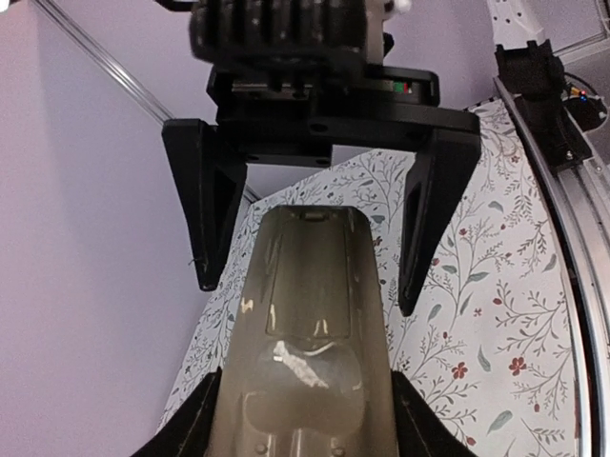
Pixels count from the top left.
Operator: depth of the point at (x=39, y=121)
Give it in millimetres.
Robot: 539
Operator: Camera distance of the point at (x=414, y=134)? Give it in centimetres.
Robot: 12.4
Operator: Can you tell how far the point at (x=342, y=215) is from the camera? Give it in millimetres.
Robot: 135
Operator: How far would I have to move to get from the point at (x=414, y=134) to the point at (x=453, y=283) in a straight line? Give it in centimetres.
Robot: 29.9
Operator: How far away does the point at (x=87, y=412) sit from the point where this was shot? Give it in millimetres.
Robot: 466
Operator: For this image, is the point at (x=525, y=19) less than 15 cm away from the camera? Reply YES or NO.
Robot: NO
